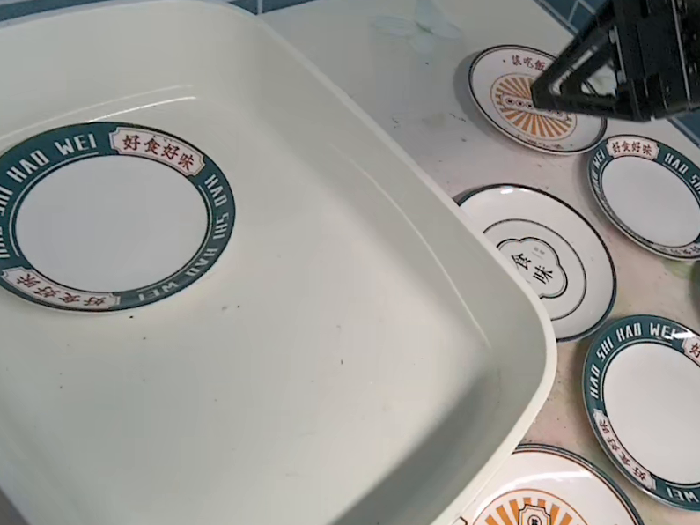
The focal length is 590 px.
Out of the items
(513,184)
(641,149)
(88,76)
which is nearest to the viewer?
(88,76)

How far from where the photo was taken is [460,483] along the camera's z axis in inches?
14.65

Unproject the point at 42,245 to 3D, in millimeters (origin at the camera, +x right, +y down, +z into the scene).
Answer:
(-216, -9, 513)

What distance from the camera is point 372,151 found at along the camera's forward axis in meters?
0.531

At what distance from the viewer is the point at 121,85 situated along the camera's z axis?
0.592 metres

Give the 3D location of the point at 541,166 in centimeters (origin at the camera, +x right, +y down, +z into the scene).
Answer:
(22.2, -10.2, 66.0)

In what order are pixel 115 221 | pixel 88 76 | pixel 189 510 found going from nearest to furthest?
pixel 189 510, pixel 115 221, pixel 88 76

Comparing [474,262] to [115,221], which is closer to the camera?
[474,262]

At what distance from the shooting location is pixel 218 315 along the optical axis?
1.629 ft

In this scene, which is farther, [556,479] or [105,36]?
[105,36]

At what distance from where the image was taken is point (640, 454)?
0.462 m

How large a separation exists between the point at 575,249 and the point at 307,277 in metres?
0.281

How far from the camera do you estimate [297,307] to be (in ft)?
1.664

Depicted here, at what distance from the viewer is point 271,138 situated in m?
0.602

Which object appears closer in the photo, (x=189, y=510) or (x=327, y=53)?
(x=189, y=510)

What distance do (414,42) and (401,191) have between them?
29.8 cm

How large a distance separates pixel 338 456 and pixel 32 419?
0.195 m

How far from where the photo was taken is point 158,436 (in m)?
0.439

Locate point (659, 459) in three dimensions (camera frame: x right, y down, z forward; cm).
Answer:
(26.9, 16.2, 46.1)

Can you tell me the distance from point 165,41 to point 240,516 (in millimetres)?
386

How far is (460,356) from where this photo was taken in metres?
0.500

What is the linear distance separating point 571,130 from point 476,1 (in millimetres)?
246

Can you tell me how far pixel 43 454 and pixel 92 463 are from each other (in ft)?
0.089
